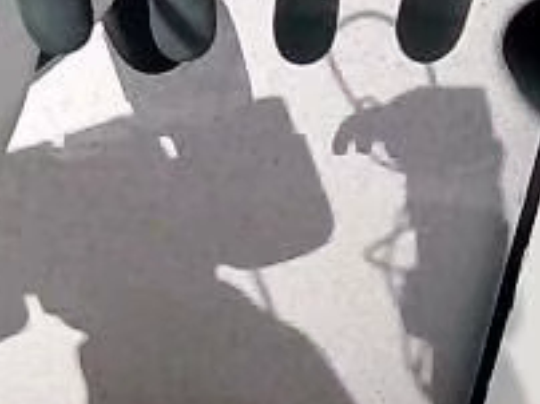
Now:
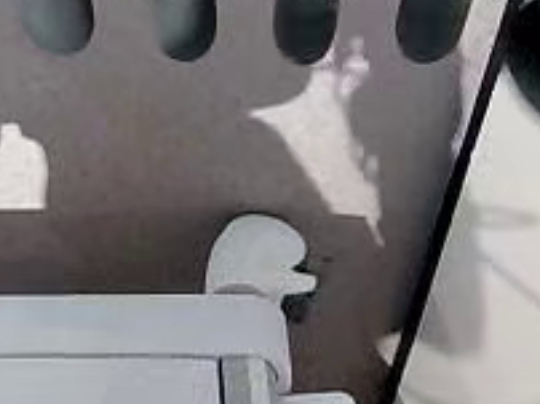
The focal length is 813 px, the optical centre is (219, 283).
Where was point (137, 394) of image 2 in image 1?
out of view
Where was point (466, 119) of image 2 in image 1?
[481, 350]
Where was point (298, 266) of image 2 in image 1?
out of view
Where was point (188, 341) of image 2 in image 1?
out of view
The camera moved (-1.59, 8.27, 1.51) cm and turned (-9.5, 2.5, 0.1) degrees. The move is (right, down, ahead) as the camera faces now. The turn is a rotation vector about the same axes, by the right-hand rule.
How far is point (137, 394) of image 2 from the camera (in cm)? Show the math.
Match in image 1: out of view, so can't triangulate
Estimated depth ≈ 62.3 cm
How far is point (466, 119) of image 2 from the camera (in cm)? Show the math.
Match in image 1: (481, 350)
Lens distortion: small
With the camera's turn undone = (481, 350) rotated by (9.5, -2.5, -0.1) degrees = (442, 214)
Disparity in y = 214 − 119 = 95 px
Pixels from centre = 214 − 283 = -69 px
Depth = (focal length × move down − pixels from centre × move ahead) / disparity = (813 × 8.27 − (-69) × 1.51) / 95 = (6723.51 − (-104.19)) / 95 = 6827.7 / 95 = 71.9 cm
